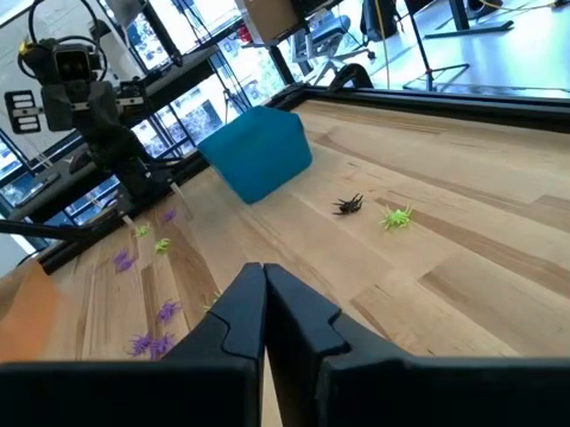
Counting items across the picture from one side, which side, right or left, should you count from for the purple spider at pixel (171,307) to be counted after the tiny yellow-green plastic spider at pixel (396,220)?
right
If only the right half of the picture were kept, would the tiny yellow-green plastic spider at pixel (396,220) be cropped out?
no
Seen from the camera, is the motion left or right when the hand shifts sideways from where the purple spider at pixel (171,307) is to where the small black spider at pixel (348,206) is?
right
